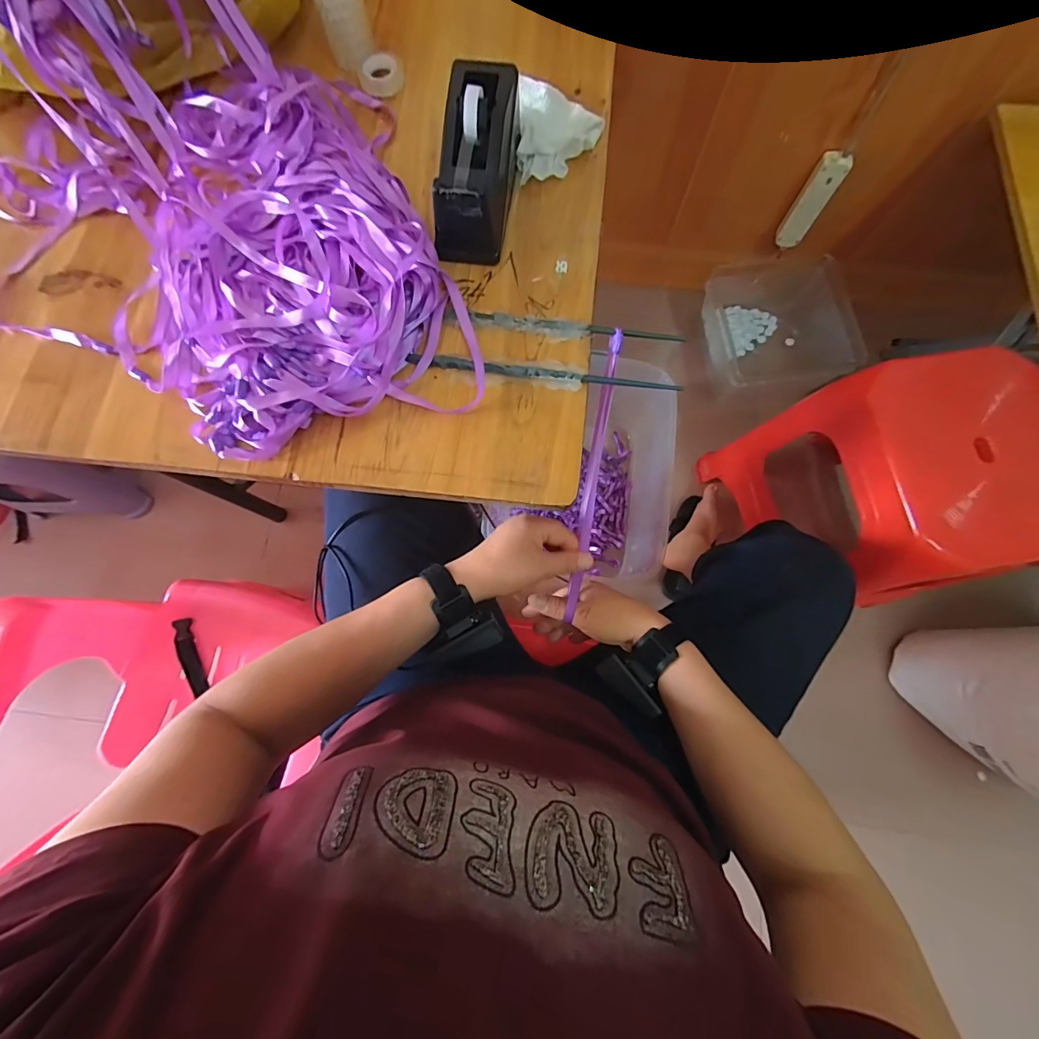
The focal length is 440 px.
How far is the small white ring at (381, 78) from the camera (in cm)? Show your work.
Opposite edges: (381, 51), (381, 99)
True span ≈ 4.9 cm
Apparent span = 99 - 51 = 48 px
Depth = focal length * true span / apparent span = 440 * 4.9 / 48 = 44.9 cm
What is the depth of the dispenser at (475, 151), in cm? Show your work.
Opposite edges: (495, 61), (462, 264)
True span ≈ 18.0 cm
Apparent span = sqrt((495 - 462)^2 + (264 - 61)^2) = 206 px
Depth = focal length * true span / apparent span = 440 * 18.0 / 206 = 38.4 cm
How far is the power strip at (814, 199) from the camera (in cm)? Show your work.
Opposite edges: (844, 151), (779, 248)
True span ≈ 24.9 cm
Apparent span = sqrt((844 - 779)^2 + (248 - 151)^2) = 117 px
Depth = focal length * true span / apparent span = 440 * 24.9 / 117 = 93.6 cm
